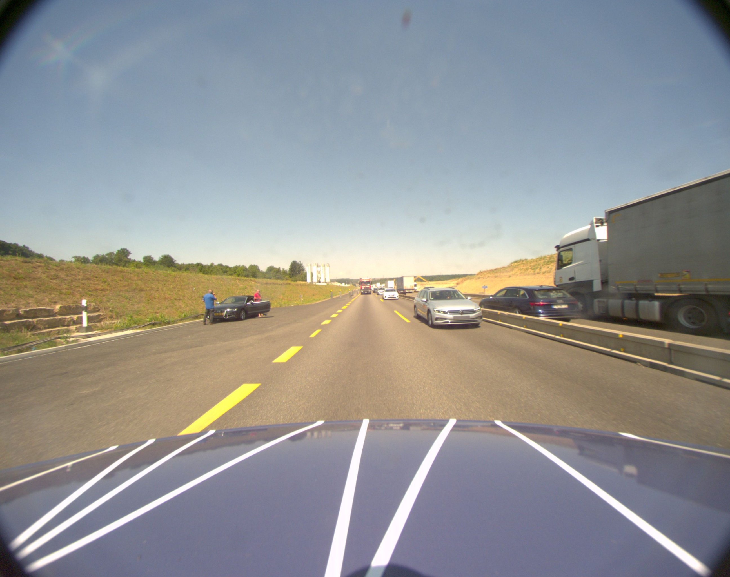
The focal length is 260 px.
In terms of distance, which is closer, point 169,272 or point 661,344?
point 661,344

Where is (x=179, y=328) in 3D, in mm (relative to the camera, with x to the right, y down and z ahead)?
(-9313, 1874, 12777)

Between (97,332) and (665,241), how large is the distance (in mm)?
20473

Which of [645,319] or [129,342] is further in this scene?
[129,342]

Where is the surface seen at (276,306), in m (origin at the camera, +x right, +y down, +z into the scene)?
(-9.36, 1.55, 26.80)

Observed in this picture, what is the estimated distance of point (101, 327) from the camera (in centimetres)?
1135

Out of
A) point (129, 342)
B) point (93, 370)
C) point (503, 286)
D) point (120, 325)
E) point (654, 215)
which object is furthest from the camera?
point (503, 286)

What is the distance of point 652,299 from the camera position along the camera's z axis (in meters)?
8.73

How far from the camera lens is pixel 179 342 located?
9210 millimetres

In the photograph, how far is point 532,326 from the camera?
24.5 ft

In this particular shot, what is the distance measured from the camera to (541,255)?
7757 centimetres

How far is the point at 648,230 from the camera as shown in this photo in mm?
7629

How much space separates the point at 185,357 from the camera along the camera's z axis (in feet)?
22.6

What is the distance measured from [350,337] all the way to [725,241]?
9.79m

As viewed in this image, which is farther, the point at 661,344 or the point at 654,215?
the point at 654,215

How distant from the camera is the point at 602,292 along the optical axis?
30.4ft

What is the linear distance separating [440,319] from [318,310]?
39.6 feet

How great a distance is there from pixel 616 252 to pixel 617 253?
1.6 inches

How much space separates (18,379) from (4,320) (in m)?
5.86

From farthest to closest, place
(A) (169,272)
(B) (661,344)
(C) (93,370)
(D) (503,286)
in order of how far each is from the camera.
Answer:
(D) (503,286), (A) (169,272), (B) (661,344), (C) (93,370)

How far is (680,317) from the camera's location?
6.95 meters

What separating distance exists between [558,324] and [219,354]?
382 inches

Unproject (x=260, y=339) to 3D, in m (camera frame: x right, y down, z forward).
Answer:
(-3.69, 1.68, 8.94)
